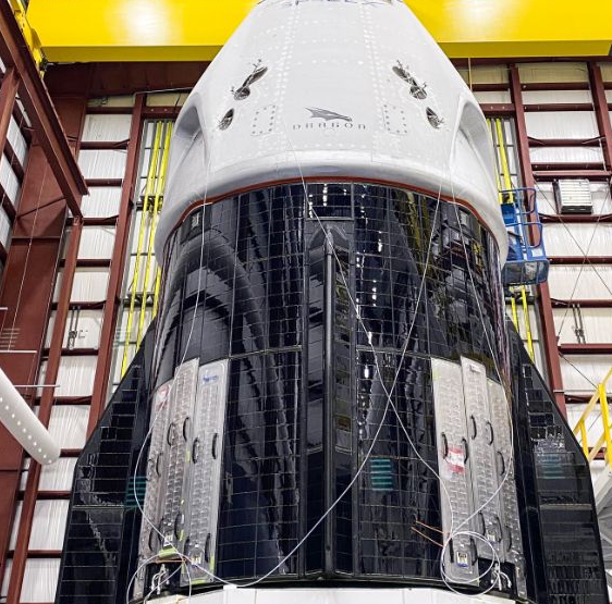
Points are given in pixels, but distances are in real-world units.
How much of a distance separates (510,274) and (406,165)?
14.7ft

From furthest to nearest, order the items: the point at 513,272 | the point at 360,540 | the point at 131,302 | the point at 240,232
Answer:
the point at 131,302, the point at 513,272, the point at 240,232, the point at 360,540

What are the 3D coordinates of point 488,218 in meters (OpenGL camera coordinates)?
(1.51, 0.70, -7.03)

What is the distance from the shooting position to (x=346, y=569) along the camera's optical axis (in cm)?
492

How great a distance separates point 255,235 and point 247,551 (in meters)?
2.22

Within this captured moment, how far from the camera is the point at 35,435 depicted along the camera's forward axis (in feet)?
43.6

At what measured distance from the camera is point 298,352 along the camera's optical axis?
5567 millimetres

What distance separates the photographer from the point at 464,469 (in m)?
5.47

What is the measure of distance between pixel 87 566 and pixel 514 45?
1371cm

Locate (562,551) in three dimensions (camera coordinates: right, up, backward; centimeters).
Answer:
(188, -183, -630)

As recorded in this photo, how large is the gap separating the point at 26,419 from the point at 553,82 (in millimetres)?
13403

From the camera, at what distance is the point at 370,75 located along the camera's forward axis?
270 inches

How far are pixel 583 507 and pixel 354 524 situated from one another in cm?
239

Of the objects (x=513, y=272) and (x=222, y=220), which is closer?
(x=222, y=220)

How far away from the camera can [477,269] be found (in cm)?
654

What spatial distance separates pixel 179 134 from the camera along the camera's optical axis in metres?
7.85

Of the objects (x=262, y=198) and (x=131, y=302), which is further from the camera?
(x=131, y=302)

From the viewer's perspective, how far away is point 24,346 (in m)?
16.3

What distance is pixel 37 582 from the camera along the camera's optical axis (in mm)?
14562

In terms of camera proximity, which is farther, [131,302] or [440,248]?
[131,302]

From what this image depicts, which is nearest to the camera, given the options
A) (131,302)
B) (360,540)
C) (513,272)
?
(360,540)

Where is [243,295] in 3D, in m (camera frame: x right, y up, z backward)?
(-0.44, 0.05, -5.95)

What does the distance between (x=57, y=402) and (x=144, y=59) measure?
7.04 metres
